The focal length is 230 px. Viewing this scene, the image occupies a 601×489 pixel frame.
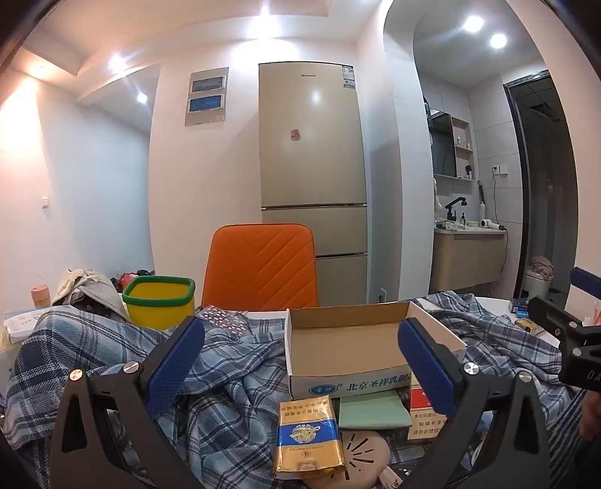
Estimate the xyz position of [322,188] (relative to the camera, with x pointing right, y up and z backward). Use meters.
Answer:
(0.110, 0.297, -1.060)

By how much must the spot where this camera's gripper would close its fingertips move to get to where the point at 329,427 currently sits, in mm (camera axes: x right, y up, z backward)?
(26, -116, -24)

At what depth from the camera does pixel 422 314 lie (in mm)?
356

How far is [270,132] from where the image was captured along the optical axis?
99.0 centimetres

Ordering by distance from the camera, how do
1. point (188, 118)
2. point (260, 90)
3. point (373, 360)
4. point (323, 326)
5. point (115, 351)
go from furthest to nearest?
point (188, 118), point (260, 90), point (323, 326), point (373, 360), point (115, 351)

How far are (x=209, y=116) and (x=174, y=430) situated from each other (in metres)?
1.776

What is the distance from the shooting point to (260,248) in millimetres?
698

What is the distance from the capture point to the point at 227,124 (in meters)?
1.412

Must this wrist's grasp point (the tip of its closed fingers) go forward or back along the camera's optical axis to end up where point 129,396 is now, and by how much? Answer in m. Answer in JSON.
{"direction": "back", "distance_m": 0.085}

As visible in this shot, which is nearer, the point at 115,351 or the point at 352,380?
the point at 115,351

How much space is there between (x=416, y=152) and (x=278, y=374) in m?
1.341

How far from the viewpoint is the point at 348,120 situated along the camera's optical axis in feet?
3.326

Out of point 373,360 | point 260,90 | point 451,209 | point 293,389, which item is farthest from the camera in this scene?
point 451,209

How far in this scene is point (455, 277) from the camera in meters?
1.294

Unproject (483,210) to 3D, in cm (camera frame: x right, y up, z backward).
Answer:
(162.8, 36.3, -153.4)

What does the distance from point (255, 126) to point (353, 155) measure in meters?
0.801

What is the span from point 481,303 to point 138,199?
369.5cm

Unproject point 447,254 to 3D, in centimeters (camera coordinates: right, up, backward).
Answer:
(94.7, -1.8, -126.1)

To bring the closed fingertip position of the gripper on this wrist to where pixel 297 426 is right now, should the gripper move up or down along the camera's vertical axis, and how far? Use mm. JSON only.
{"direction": "down", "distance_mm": 119}

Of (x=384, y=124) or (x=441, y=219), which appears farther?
(x=441, y=219)

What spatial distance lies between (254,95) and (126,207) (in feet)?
7.859

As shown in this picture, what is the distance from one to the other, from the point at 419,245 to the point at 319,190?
0.687 m

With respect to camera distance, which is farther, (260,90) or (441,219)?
(441,219)

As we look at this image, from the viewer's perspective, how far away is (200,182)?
57.90 inches

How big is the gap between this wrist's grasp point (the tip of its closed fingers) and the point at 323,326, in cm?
28.7

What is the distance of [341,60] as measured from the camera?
1.384 meters

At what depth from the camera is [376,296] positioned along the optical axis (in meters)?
1.603
